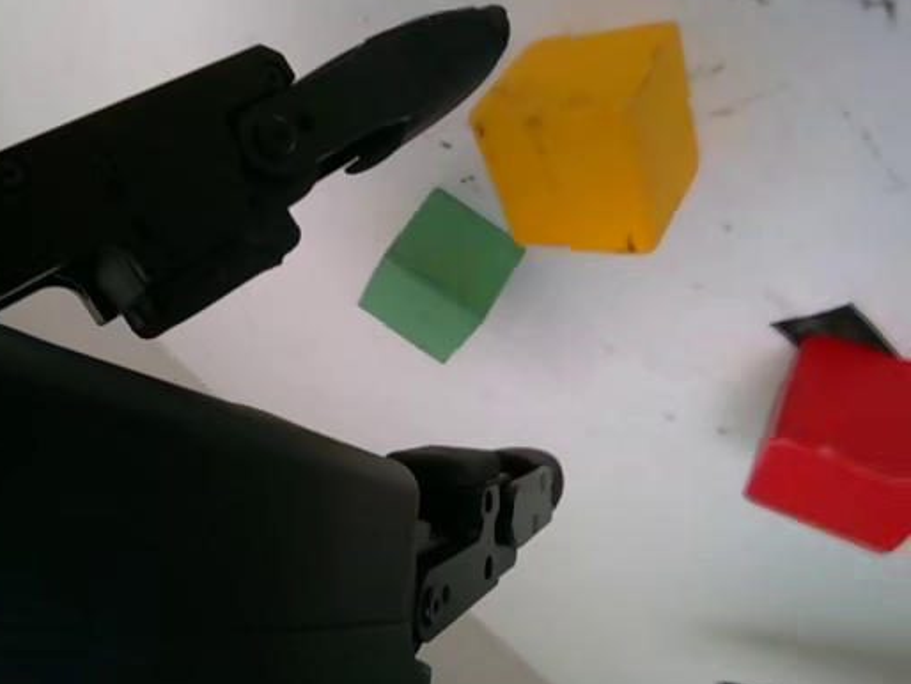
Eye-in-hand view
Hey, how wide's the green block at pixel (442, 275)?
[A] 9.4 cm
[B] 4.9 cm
[B] 4.9 cm
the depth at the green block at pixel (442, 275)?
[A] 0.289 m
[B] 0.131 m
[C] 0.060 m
[A] 0.289 m
